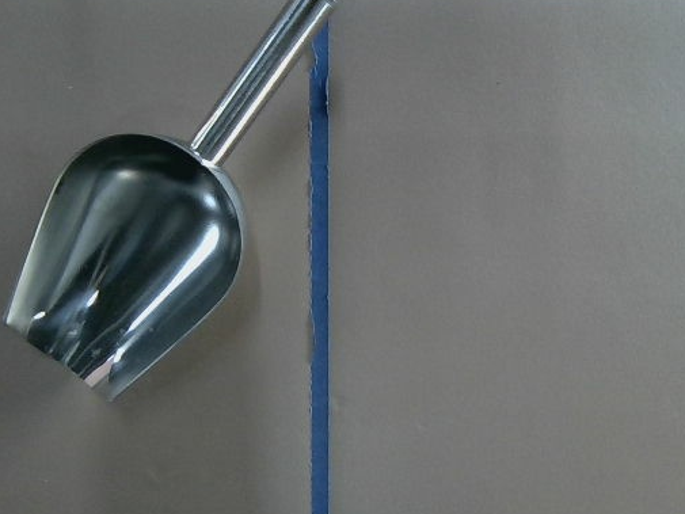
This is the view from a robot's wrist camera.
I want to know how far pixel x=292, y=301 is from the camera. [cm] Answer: About 34.7 cm
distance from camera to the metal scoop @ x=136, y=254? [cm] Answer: About 31.7 cm
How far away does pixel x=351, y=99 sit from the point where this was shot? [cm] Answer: About 33.6 cm
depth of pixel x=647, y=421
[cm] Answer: About 34.7 cm
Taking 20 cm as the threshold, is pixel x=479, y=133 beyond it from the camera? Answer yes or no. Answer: Yes
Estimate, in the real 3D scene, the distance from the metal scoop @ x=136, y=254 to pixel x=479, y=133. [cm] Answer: About 18.9 cm
